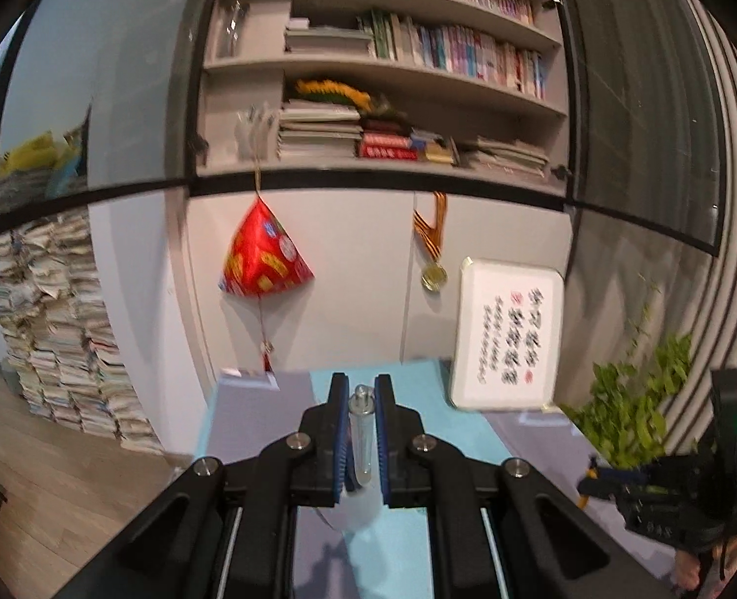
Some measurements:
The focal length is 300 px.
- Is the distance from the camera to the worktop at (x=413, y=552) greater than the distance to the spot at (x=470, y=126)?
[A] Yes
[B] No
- B
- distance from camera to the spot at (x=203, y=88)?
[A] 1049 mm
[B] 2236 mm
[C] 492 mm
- C
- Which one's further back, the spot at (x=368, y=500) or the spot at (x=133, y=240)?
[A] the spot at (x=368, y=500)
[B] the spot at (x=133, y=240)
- B
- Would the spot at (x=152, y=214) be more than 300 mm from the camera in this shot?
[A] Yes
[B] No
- A
